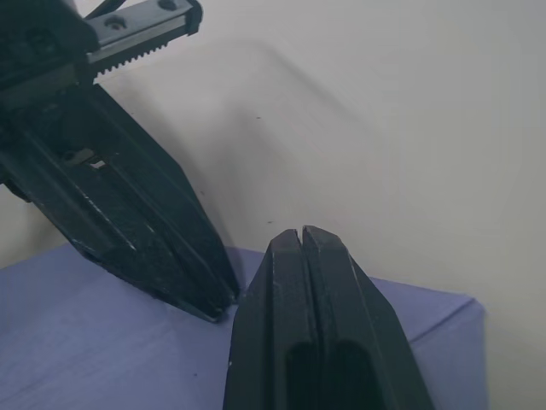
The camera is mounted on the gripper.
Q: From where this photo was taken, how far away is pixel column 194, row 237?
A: 3.6 inches.
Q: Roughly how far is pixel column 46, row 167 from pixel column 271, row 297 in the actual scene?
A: 2.7 inches.
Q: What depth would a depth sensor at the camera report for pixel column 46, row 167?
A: 3.4 inches.
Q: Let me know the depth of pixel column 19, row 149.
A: 3.5 inches.
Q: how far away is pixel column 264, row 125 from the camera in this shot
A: 5.8 inches.
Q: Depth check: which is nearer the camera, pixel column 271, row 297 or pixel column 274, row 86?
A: Pixel column 271, row 297.
